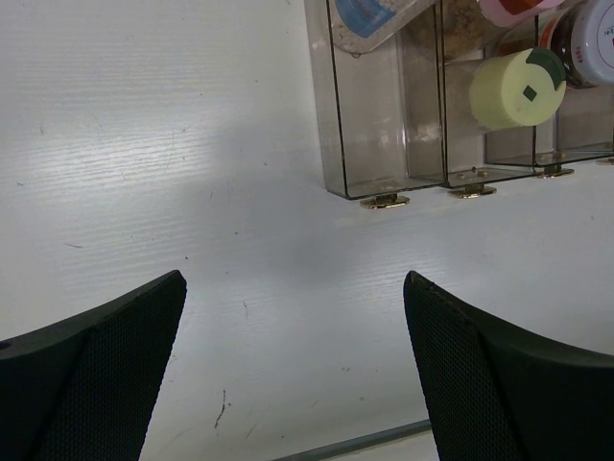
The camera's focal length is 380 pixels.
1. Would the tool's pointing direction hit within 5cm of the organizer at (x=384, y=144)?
No
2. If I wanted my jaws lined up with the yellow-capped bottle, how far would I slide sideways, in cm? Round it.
13cm to the right
